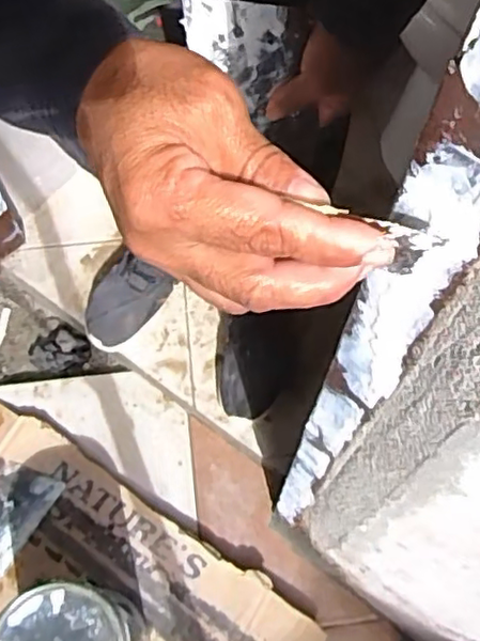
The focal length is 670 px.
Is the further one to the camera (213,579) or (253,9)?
(213,579)

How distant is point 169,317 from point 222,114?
3.035 feet

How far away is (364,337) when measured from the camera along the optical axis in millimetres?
366

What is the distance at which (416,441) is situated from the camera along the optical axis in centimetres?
41.2

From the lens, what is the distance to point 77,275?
3.909ft

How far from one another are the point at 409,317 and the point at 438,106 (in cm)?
13.1

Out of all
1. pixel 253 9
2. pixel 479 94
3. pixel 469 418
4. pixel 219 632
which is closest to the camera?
pixel 479 94

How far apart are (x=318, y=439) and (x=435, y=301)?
30.9 cm

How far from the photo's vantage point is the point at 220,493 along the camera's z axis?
41.99 inches

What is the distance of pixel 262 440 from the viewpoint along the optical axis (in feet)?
3.47

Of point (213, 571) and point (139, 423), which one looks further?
point (139, 423)

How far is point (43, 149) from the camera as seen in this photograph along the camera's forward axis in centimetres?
114.4

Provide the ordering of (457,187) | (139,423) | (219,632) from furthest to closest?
(139,423), (219,632), (457,187)

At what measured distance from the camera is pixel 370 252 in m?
0.24

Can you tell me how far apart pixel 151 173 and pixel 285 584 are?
89.6 centimetres

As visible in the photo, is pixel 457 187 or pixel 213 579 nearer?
pixel 457 187

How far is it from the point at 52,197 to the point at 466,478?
3.434ft

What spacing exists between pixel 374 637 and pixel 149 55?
3.166 feet

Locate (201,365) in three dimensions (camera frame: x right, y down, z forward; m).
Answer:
(-0.063, 0.071, 1.110)

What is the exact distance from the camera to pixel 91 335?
3.534ft

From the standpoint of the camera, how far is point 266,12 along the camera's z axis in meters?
0.49

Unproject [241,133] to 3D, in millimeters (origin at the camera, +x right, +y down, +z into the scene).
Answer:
(0, -69, 241)

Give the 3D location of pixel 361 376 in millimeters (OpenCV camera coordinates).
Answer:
(73, 33, 411)
